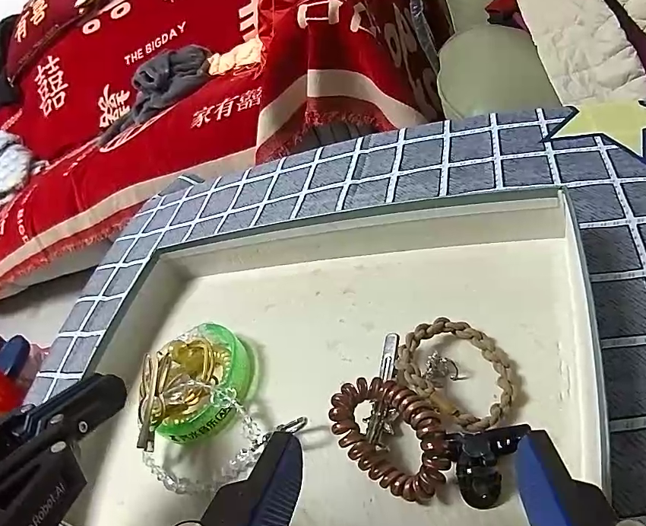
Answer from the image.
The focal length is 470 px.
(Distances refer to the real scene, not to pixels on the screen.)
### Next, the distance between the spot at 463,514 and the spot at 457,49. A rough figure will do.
71 cm

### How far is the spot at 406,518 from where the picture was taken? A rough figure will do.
16 cm

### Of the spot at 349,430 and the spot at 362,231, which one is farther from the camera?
the spot at 362,231

